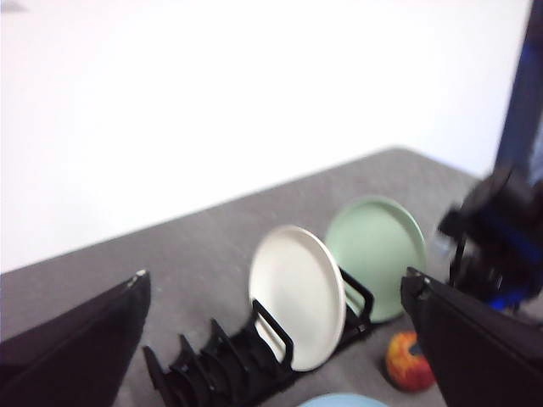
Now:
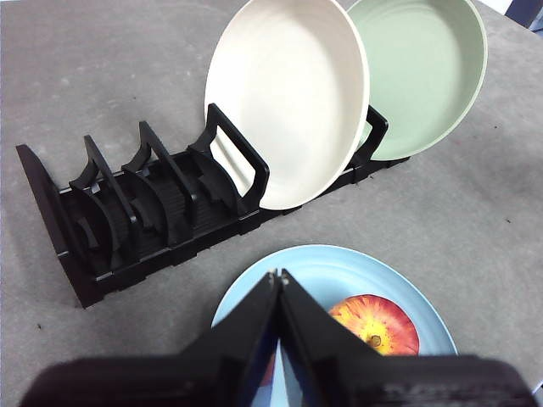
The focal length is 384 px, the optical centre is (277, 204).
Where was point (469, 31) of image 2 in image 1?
[414, 230]
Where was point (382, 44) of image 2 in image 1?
[363, 239]
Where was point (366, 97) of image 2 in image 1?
[342, 294]
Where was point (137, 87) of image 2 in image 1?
[205, 286]
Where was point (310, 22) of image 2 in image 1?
[307, 247]
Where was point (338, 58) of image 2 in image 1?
[325, 269]
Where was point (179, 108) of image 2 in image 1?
[233, 298]
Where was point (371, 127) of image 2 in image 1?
[364, 299]
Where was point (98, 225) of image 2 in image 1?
[188, 395]
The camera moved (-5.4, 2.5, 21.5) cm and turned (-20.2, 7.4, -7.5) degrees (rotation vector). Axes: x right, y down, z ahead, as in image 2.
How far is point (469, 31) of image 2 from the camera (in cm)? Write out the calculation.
In image 1: (414, 230)
Lens distortion: small
Without the rotation = (414, 230) rotated by (20.2, -7.4, 7.5) degrees = (368, 108)
Disparity in x = 368 - 469 = -101 px
Pixels from centre = 368 - 277 = 91 px
Depth = (focal length × move right - pixels from centre × move ahead) / disparity = (384 × (-5.4) - 91 × 21.5) / (-101) = (-2073.6 - 1956.5) / (-101) = -4030.1 / (-101) = 39.9 cm
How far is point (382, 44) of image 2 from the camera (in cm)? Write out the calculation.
In image 1: (363, 239)
Lens distortion: small
Without the rotation = (363, 239) rotated by (20.2, -7.4, 7.5) degrees = (317, 110)
Disparity in y = 110 - 44 = 66 px
Pixels from centre = 110 - 204 = -94 px
Depth = (focal length × move down - pixels from centre × move ahead) / disparity = (384 × 2.5 - (-94) × 21.5) / 66 = (960 - (-2021)) / 66 = 2981 / 66 = 45.2 cm
